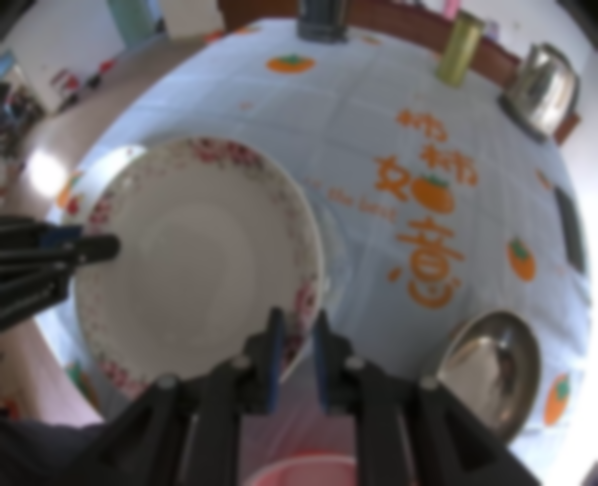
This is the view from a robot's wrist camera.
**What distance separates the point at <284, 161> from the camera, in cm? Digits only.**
25.5

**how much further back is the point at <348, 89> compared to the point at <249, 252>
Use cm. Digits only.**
17.1

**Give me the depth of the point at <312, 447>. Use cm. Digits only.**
14.6

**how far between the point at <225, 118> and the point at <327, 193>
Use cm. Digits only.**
18.8

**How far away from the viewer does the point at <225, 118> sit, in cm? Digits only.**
29.4

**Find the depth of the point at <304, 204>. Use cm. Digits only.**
12.1

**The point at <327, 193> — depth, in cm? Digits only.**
23.7

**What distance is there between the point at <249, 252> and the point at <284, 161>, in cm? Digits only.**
14.6

